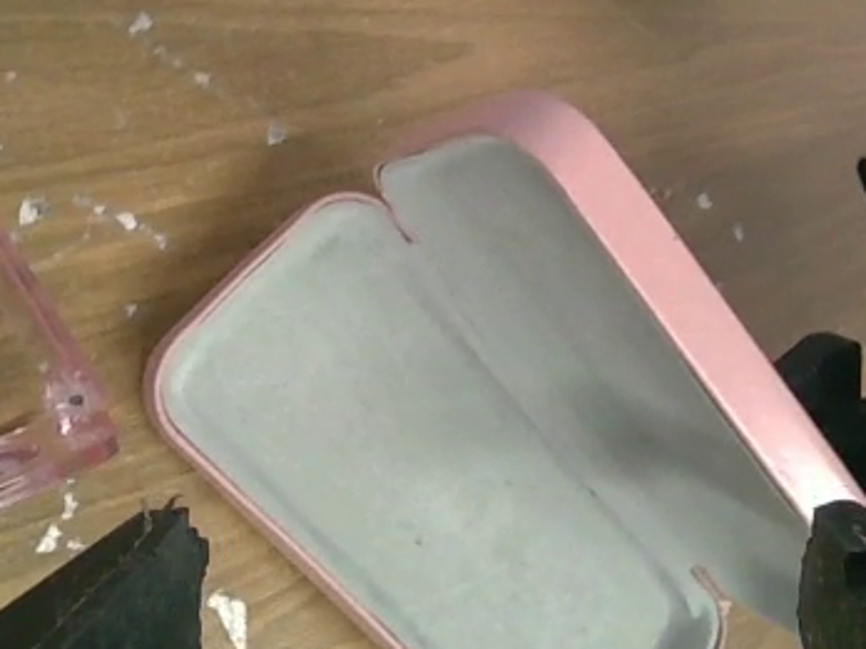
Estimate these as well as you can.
left/right shift for the pink-rimmed case seen at [474, 389]: 0.6 centimetres to the left
end effector approach offset of the pink-rimmed case seen at [474, 389]: 13.9 centimetres
